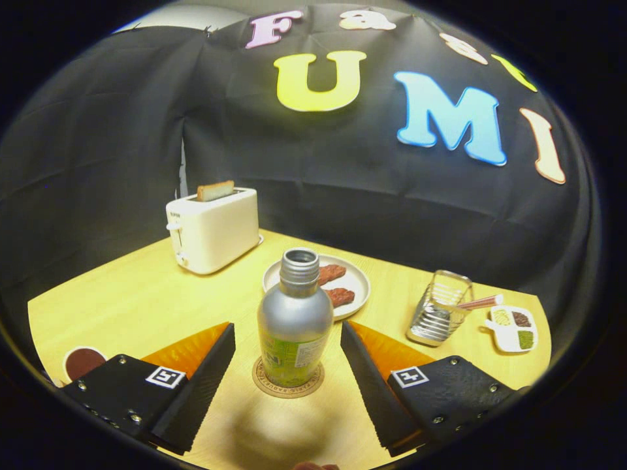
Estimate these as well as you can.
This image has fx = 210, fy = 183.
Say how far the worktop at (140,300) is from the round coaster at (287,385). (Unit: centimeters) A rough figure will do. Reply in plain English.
Roughly 34 cm in a straight line.
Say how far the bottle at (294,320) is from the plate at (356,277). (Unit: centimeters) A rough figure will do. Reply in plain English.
Roughly 28 cm in a straight line.
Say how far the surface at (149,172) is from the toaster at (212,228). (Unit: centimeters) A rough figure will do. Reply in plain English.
Roughly 68 cm in a straight line.
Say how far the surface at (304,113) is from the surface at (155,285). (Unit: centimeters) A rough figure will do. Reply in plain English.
Roughly 67 cm in a straight line.
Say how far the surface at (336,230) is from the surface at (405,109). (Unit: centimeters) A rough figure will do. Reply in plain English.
Roughly 46 cm in a straight line.
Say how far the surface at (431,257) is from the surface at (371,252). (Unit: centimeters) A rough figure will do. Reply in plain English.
Roughly 18 cm in a straight line.
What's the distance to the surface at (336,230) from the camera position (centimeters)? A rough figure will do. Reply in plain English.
64 cm, roughly.
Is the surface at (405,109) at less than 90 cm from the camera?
Yes.
